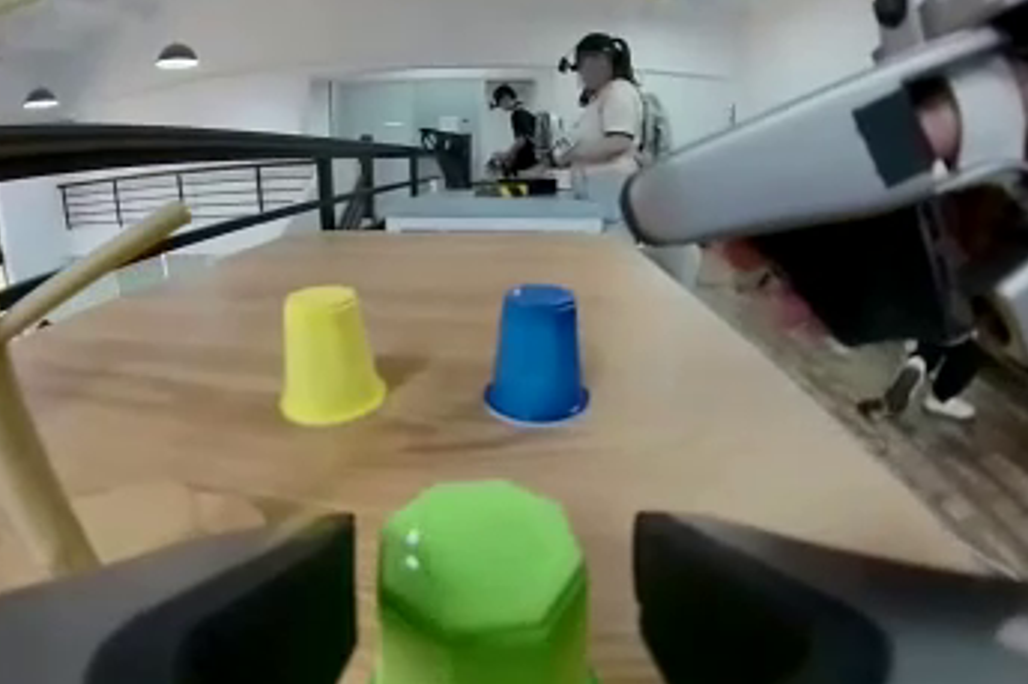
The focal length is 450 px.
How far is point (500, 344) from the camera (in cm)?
29.4
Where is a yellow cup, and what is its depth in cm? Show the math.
Pixel: (336, 383)
Edges: (285, 356), (372, 356)
Size in pixels = 372 - 285 = 87 px
Physical size: about 5.6 cm
Distance = focal length * physical size / size in pixels = 450 * 5.6 / 87 = 29.0 cm
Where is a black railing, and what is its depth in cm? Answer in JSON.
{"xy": [243, 177], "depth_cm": 585.6}
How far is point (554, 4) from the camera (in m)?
5.164
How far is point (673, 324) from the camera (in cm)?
45.7
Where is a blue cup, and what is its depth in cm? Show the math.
Pixel: (533, 389)
Edges: (497, 355), (578, 355)
Size in pixels = 578 - 497 = 81 px
Physical size: about 5.1 cm
Distance = focal length * physical size / size in pixels = 450 * 5.1 / 81 = 28.3 cm
